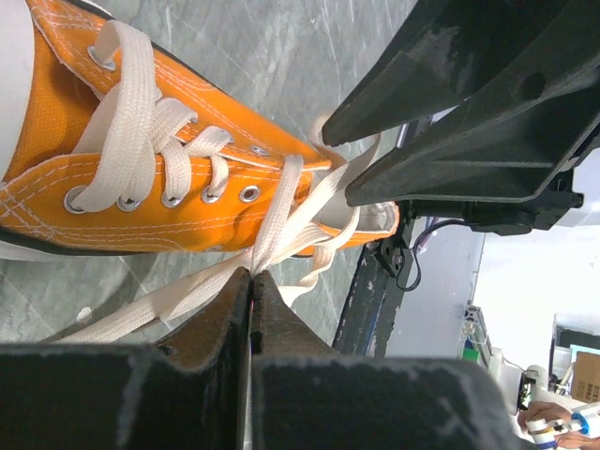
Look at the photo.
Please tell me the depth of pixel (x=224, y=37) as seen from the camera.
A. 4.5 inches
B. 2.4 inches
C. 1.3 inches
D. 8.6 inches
D. 8.6 inches

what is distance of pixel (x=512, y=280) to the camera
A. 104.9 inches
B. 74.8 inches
B. 74.8 inches

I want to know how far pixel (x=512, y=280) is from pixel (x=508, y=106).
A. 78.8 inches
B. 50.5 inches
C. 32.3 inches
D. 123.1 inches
A. 78.8 inches

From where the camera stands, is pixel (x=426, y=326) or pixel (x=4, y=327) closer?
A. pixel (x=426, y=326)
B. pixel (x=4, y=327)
B. pixel (x=4, y=327)

